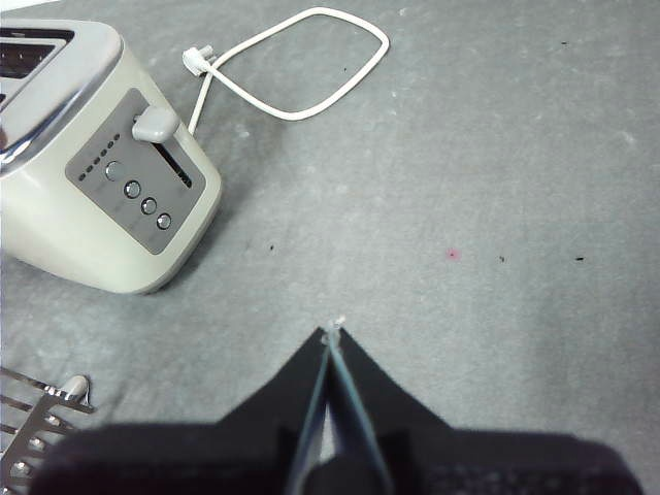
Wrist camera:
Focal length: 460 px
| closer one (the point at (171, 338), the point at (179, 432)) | point at (179, 432) |
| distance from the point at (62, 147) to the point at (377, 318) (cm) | 24 |
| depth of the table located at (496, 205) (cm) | 38 |
